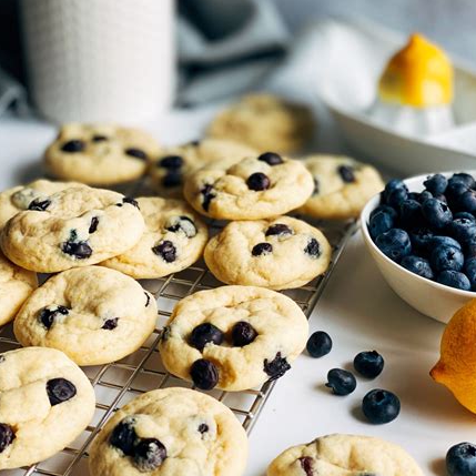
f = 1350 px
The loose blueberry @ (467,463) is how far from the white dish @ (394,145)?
22.2cm
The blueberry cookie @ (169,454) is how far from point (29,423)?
5.7cm
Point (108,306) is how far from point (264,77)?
28.9cm
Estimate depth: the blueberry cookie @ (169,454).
52.6cm
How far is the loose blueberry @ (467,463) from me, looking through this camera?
54.3cm
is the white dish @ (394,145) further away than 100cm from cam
No
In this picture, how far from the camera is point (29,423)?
53.3cm
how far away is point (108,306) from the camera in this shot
57.6cm
